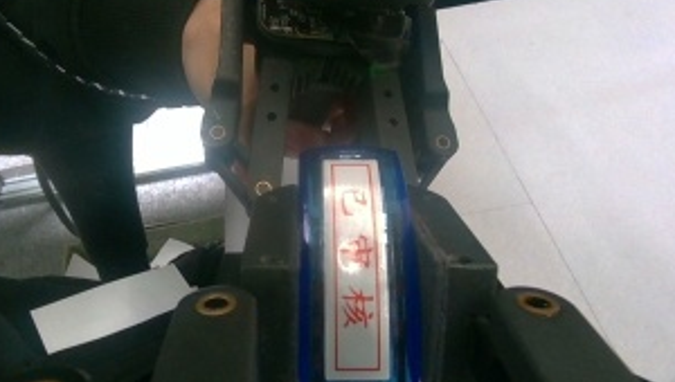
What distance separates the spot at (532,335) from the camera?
2.5 in

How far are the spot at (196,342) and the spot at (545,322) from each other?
1.8 in

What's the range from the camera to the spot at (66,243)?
49.7 in

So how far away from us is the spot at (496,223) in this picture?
12.3 in

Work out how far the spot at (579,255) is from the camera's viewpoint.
11.5 in

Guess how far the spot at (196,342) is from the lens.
2.3 in

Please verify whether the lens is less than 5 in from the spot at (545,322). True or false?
True

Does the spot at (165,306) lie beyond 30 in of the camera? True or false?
False

